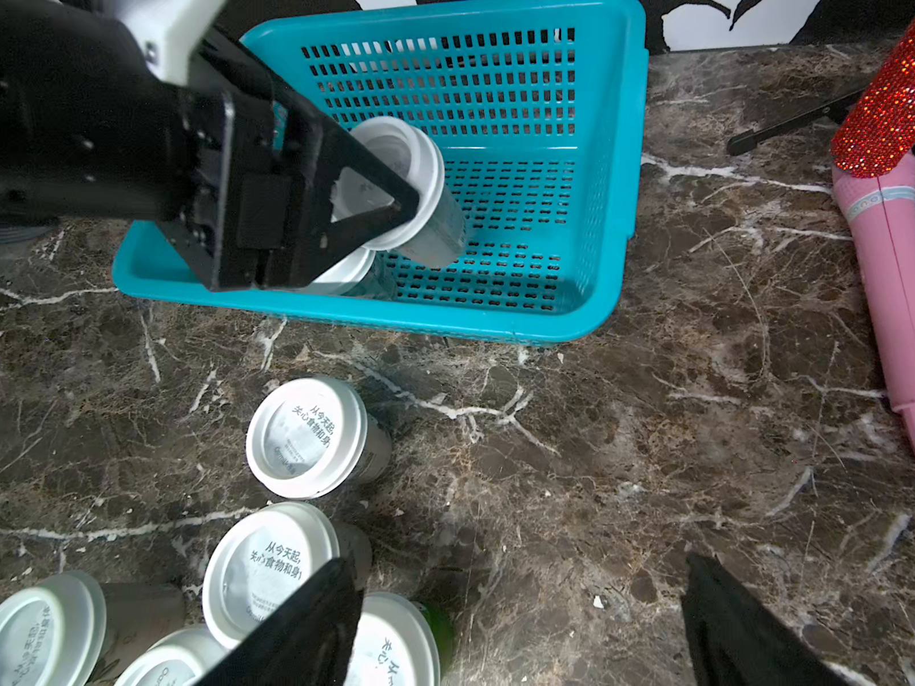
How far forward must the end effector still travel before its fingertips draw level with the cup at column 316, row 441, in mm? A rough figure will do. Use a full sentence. The remaining forward travel before the fingers are even with the cup at column 316, row 441 is 131 millimetres.
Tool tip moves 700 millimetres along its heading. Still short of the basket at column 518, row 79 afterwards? No
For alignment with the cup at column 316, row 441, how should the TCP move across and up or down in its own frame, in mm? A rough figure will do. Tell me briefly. The gripper should go 127 millimetres left and 68 millimetres down.
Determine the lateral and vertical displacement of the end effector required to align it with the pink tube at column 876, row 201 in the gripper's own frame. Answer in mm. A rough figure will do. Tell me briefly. Move the gripper 251 millimetres right and 56 millimetres up.
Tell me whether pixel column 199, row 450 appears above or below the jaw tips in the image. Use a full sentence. In the image, pixel column 199, row 450 is above the jaw tips.
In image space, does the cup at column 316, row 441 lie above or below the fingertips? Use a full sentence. The cup at column 316, row 441 appears above the fingertips in the picture.
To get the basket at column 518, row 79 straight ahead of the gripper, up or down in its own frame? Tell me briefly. Shift up.
